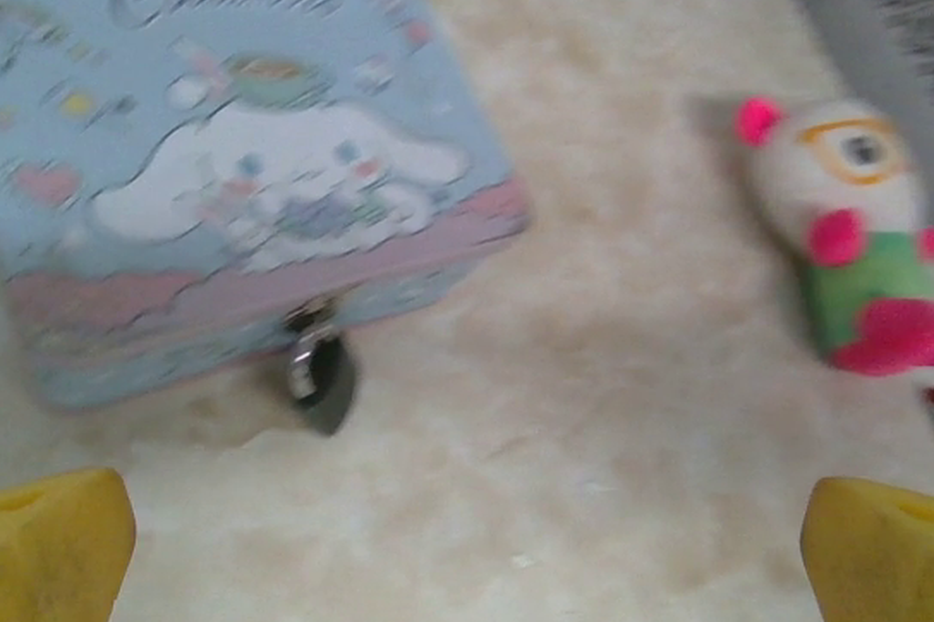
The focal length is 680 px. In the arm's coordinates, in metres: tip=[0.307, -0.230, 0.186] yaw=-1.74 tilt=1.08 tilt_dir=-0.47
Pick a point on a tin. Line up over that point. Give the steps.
Tin: pixel (217, 170)
Where the gripper would land: (212, 599)
Gap right in the picture ≈ -0.036 m
Gap up in the picture ≈ 0.112 m
Picture right, in the arm's axes = (cos(yaw), sin(yaw)) = (cos(-1.74), sin(-1.74)) = (-0.168, -0.986)
Picture up, in the arm's axes = (-sin(yaw), cos(yaw)) = (0.986, -0.168)
Move = gap right × picture right + gap up × picture up = -0.036 × (-0.168, -0.986) + 0.112 × (0.986, -0.168) = (0.116, 0.017) m
Goal = tip + move = (0.307, -0.230) + (0.116, 0.017) = (0.423, -0.213) m
Distance to move = √(0.116² + 0.017²) = 0.117 m
Lined up already (within 0.02 m)? 0.117 ≥ 0.02, so no
